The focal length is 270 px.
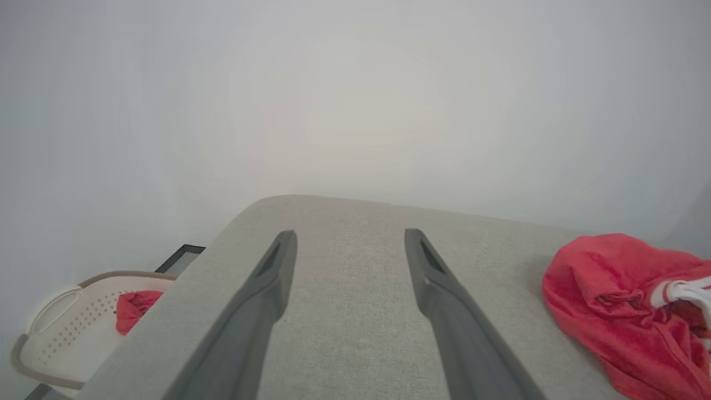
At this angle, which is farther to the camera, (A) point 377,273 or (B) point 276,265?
(A) point 377,273

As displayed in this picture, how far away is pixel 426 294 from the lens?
0.077m

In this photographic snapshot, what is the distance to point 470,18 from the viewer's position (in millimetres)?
486

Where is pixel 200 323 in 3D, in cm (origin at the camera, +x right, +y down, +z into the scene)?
(-15.8, 13.5, 27.5)

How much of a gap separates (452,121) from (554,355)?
45.2 cm

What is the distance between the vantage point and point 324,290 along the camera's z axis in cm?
31.1

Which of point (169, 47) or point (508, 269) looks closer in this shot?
point (508, 269)

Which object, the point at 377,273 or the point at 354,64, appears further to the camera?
the point at 354,64

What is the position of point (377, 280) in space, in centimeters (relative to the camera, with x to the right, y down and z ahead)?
(2.9, 10.6, 32.7)

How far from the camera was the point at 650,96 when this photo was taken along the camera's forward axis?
20.54 inches

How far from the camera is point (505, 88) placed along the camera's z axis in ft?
1.774

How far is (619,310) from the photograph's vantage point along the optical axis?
247 millimetres

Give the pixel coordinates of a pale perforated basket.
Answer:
(61, 328)

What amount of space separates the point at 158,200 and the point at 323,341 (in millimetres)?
738

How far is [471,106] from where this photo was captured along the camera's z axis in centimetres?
56.4

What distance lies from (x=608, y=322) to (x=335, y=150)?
536mm

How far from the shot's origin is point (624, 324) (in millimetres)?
242

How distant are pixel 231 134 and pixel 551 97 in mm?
710
